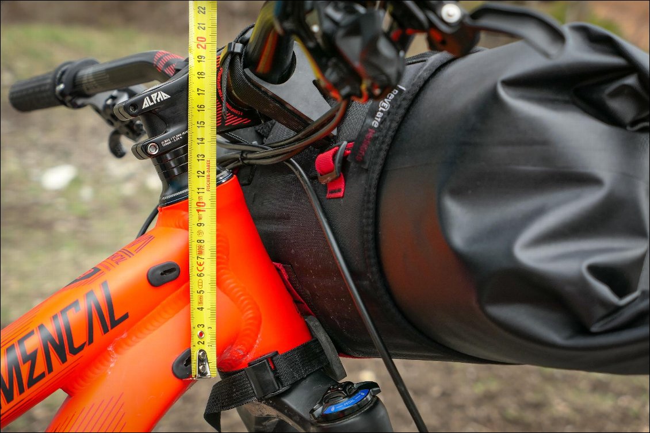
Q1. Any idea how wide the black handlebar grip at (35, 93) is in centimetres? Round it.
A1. 3 centimetres

